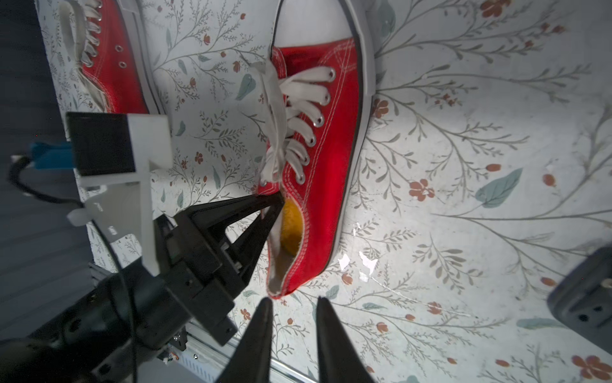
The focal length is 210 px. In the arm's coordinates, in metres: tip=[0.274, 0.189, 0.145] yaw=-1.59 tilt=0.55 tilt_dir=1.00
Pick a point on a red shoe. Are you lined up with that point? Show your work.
Red shoe: at (107, 47)
Where the gripper would land: (361, 218)
Error right in the picture ≈ -0.318 m
Error up in the picture ≈ 0.182 m
Picture right, in the arm's axes = (cos(yaw), sin(yaw)) = (cos(-1.59), sin(-1.59)) = (-0.019, -1.000)
Picture up, in the arm's axes = (-sin(yaw), cos(yaw)) = (1.000, -0.019)
Move = error right · picture right + error up · picture up = -0.318 · (-0.019, -1.000) + 0.182 · (1.000, -0.019) = (0.188, 0.315) m
Target = tip + move = (0.274, 0.189) + (0.188, 0.315) = (0.462, 0.504) m
Distance to move = √(0.188² + 0.315²) = 0.367 m
Lined up (within 0.02 m)? 0.367 ≥ 0.02, so no
